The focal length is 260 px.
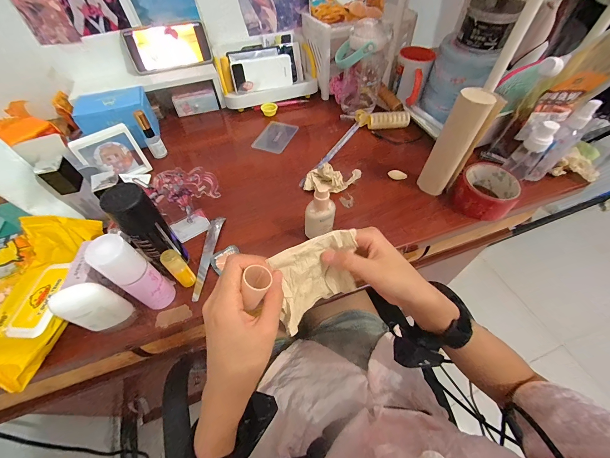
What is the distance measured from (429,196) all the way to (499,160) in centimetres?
17.6

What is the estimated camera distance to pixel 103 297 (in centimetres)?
28.1

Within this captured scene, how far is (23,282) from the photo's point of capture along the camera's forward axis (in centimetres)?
34.3

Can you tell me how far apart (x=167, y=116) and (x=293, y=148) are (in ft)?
1.335

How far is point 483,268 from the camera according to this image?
1.220 metres

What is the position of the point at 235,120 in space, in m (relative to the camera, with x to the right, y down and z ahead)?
(-0.178, -0.276, 0.666)

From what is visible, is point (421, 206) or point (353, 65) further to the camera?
point (353, 65)

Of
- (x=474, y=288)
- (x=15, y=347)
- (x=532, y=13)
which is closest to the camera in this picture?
(x=15, y=347)

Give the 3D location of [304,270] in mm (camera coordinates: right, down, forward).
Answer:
(-1, 42, 265)

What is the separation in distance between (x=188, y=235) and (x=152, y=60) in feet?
1.416

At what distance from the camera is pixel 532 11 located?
0.342m

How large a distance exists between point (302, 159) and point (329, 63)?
362 millimetres

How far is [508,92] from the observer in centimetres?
44.0

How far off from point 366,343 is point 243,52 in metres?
0.721

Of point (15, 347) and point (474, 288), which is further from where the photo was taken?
point (474, 288)

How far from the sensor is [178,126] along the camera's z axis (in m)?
0.643

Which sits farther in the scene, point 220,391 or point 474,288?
point 474,288

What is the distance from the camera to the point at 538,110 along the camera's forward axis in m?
0.446

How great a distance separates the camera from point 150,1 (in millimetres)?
523

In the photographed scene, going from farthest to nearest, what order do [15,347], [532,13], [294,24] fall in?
1. [294,24]
2. [532,13]
3. [15,347]

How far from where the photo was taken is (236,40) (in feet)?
2.051

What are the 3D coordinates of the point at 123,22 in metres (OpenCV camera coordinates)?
(-0.367, -0.417, 0.531)

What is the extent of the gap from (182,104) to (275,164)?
14.82 inches
